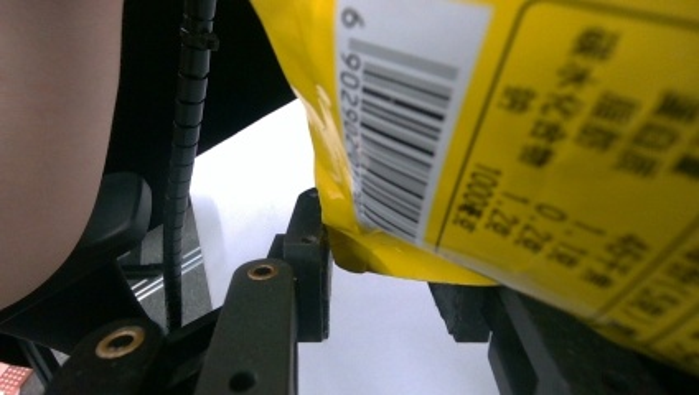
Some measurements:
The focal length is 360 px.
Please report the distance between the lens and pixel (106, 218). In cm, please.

24.5 centimetres

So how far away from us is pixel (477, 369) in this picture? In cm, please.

17.6 centimetres

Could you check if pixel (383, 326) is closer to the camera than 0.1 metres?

No

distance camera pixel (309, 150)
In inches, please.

13.1 inches

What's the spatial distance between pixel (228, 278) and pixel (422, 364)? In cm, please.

15.6 centimetres

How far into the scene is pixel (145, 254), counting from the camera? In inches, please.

53.0 inches

